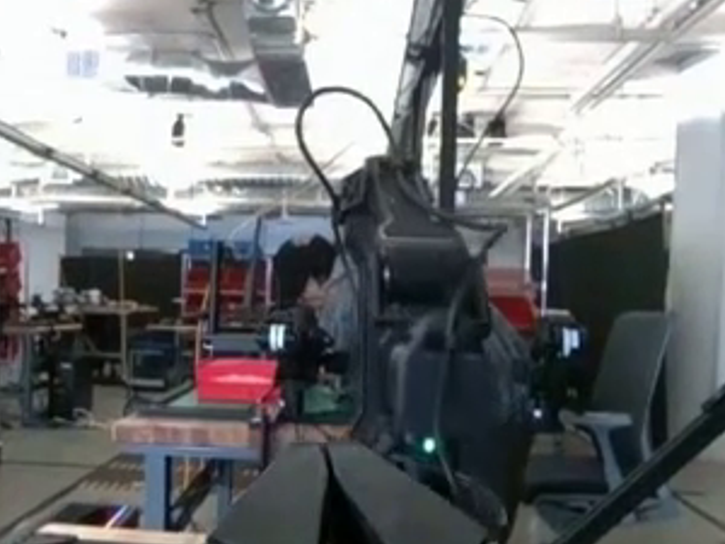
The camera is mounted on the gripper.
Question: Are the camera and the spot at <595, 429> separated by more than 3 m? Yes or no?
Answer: No

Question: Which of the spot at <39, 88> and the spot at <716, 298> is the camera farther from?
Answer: The spot at <39, 88>, it's more distant.

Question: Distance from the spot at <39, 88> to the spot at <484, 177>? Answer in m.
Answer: Just about 3.02 m.

